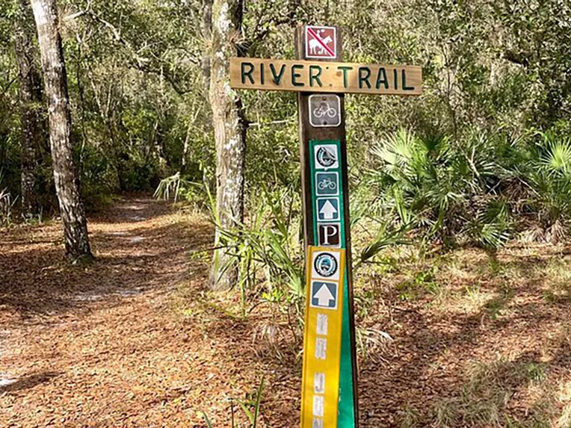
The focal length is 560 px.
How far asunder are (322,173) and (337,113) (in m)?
0.34

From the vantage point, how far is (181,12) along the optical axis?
1679cm

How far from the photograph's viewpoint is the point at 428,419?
151 inches

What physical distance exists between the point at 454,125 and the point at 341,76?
9026mm

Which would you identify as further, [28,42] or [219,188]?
[28,42]

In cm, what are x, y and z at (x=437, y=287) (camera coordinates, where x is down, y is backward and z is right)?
(88, -656, 181)

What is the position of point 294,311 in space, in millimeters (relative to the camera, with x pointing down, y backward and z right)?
(938, -5423, 85)

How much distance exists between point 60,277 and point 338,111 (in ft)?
20.9

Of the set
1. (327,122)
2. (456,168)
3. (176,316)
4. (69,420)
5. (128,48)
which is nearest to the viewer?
(327,122)

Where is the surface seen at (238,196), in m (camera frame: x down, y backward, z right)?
(-0.20, -6.64, -0.55)

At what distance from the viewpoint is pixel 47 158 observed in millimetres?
13476

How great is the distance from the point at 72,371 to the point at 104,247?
240 inches

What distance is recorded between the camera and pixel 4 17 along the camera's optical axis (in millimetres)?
13262

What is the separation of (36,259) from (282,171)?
412 centimetres

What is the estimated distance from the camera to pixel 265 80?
2.96 m

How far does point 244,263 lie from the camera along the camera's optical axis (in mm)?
5597

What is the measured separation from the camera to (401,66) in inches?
123

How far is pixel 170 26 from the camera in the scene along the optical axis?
56.4ft

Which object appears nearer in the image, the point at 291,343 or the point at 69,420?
the point at 69,420

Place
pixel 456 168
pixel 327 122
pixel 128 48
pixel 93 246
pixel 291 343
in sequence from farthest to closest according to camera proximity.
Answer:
pixel 128 48
pixel 93 246
pixel 456 168
pixel 291 343
pixel 327 122

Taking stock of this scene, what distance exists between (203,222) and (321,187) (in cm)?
1084

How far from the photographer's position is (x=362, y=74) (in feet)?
10.0
